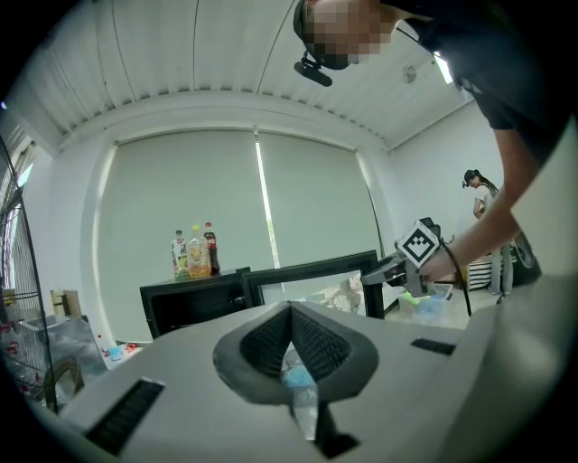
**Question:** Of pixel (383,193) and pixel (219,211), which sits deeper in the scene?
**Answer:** Pixel (383,193)

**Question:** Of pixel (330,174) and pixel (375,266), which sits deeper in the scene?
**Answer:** Pixel (330,174)

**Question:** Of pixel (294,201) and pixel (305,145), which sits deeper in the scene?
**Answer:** Pixel (305,145)

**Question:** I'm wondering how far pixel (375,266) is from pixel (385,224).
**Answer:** 2.05 m

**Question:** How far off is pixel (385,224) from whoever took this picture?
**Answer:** 1.85 m

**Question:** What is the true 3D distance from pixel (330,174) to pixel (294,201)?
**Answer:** 0.72 m

